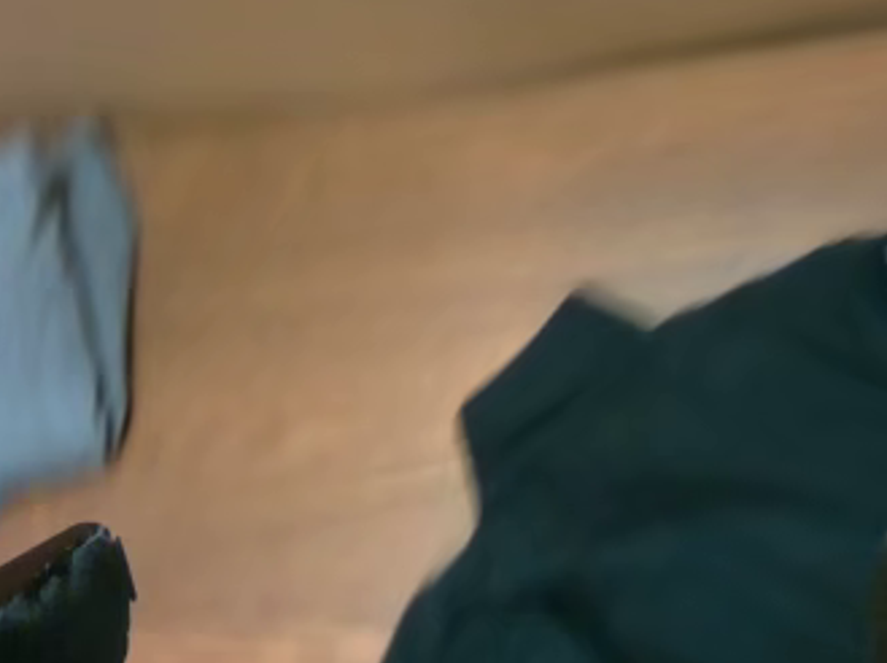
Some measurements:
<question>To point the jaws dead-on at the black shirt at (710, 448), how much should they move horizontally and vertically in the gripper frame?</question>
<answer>12.0 centimetres to the right; 24.0 centimetres down</answer>
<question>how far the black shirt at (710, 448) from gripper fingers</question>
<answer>43.2 centimetres</answer>
